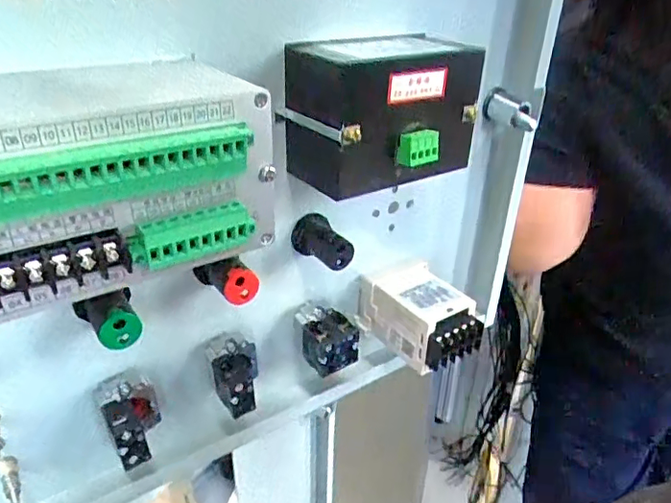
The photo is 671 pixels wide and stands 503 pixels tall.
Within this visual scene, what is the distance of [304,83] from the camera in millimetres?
295

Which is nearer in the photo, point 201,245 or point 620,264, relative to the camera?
point 201,245

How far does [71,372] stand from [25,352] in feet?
0.094

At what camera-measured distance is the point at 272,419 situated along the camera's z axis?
1.232ft

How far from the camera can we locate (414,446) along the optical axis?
133.5 cm

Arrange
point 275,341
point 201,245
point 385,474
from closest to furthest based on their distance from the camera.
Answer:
point 201,245 < point 275,341 < point 385,474

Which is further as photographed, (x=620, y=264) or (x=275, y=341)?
(x=620, y=264)

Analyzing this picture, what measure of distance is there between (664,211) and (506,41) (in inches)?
21.57

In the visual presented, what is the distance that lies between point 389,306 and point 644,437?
823 millimetres

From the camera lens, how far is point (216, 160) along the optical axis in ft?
0.649

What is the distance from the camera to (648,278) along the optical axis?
833 mm

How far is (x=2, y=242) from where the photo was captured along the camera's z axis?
0.178 m

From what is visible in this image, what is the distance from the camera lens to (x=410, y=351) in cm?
38.2

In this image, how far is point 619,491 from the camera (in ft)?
3.321

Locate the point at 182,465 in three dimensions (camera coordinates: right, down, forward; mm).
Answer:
(-99, 138, 352)

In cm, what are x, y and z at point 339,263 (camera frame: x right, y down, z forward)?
(0.2, 0.8, 34.0)

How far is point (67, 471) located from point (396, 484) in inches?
47.44

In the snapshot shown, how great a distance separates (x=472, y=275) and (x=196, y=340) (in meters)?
0.279

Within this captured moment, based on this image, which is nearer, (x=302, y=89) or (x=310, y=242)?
(x=302, y=89)

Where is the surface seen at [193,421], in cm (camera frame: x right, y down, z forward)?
(-9.3, 11.2, 35.8)

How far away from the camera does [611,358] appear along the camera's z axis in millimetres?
925

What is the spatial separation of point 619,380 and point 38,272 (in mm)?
986

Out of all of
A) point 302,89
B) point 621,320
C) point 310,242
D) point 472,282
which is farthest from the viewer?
point 621,320
